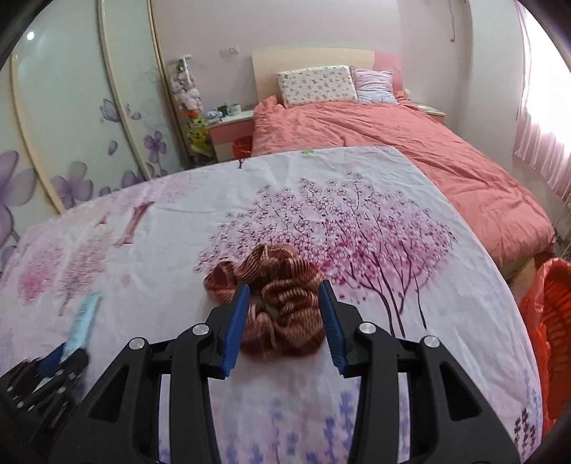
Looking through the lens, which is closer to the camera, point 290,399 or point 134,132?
point 290,399

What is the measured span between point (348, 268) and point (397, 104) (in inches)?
81.56

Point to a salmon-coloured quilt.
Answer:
(393, 143)

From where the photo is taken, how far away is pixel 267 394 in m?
0.112

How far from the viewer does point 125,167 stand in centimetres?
116.1

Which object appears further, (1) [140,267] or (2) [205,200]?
(2) [205,200]

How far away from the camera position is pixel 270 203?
0.832ft

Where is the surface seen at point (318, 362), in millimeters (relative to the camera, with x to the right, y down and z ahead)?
(22, 85, 125)

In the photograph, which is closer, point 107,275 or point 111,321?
point 111,321

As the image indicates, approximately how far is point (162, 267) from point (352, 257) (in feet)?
0.605

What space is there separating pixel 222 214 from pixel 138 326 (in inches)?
6.08

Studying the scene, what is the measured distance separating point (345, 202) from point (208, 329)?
0.205m

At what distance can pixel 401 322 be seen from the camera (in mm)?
135

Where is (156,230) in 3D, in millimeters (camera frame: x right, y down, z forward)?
(-162, -4, 245)

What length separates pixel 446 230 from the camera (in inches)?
7.43

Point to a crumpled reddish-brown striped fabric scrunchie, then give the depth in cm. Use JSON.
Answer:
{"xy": [275, 286], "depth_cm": 13.3}

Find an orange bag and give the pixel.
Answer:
(550, 343)

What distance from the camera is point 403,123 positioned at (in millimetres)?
1229

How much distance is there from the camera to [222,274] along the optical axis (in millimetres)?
155

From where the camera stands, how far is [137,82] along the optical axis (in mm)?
1132
